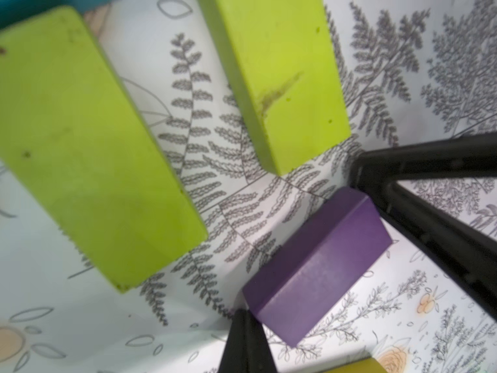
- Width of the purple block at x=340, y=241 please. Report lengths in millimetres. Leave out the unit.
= 31
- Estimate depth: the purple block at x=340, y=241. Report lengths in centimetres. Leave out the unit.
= 8.5
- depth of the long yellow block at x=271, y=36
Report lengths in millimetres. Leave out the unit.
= 59
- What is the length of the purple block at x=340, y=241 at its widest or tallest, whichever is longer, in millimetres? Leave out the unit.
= 60
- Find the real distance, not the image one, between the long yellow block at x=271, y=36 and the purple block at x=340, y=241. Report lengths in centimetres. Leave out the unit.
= 6.9
